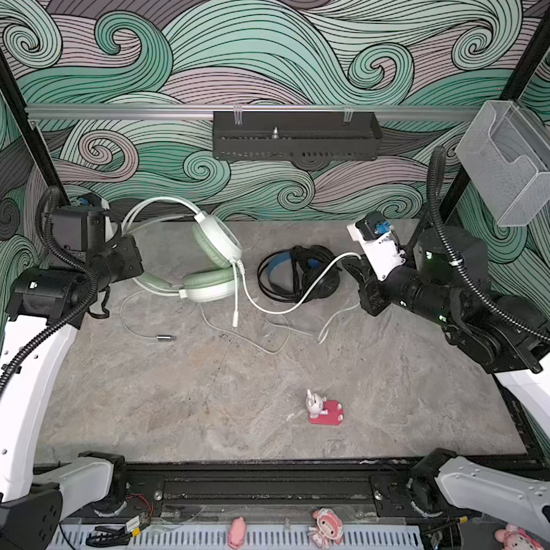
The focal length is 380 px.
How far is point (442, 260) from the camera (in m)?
0.441
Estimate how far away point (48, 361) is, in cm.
42.4
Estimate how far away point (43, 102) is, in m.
0.974
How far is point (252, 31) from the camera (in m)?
0.854
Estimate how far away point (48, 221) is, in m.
0.491
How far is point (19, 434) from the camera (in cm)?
39.0
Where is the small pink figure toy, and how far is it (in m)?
(237, 531), 0.705 m
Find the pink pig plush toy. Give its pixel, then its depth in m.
(516, 540), 0.675 m
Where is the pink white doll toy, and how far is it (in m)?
(326, 530), 0.685 m
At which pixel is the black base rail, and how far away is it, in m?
(397, 481), 0.759 m
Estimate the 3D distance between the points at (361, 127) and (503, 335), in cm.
72.3
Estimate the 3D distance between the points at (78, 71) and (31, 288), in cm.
69.0
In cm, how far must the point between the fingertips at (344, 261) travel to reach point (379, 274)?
10.6
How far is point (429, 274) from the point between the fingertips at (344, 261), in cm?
19.2
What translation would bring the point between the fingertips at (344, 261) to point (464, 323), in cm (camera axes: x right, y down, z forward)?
7.8, 6.7, -21.0
